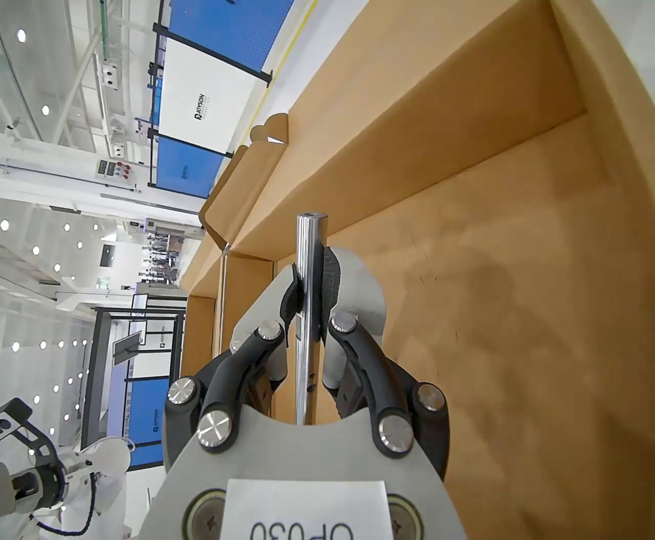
Query: depth of the spot at pixel <411, 194>
Reply in plain English.
Result: The distance between the lens and the spot at pixel <411, 194> is 6.3 inches.
Query: Distance between the shiny metal rod at <307, 240> and the spot at pixel <247, 229> please
Reply in plain English.
Result: As the crow flies, the shiny metal rod at <307, 240> to the spot at pixel <247, 229> is 7.0 inches.
Query: Length of the straight line joining the spot at pixel <411, 194> and the spot at pixel <565, 91>? Reply in plain English.
Result: The straight-line distance between the spot at pixel <411, 194> and the spot at pixel <565, 91> is 3.4 inches.
Query: Estimate the distance that separates the spot at pixel <96, 174> and the spot at pixel <385, 392>. Reply in plain English.
Result: The spot at pixel <96, 174> and the spot at pixel <385, 392> are 129.8 inches apart.
Query: Estimate the true distance between the spot at pixel <518, 126> and the spot at pixel <237, 87>. Reply in plain English.
Result: The spot at pixel <518, 126> and the spot at pixel <237, 87> are 113.7 inches apart.
Query: I want the one farther from the camera, the spot at pixel <247, 229> or the shiny metal rod at <307, 240>. Reply in plain English.
Result: Comparing the spot at pixel <247, 229> with the shiny metal rod at <307, 240>, the object at greater depth is the spot at pixel <247, 229>.
Query: Depth of the spot at pixel <565, 91> from the viewer? Reply in plain English.
Result: The photo places the spot at pixel <565, 91> at a depth of 3.2 inches.
Query: depth of the spot at pixel <518, 126>
Reply in plain English.
Result: From the viewpoint of this photo, the spot at pixel <518, 126> is 3.9 inches away.
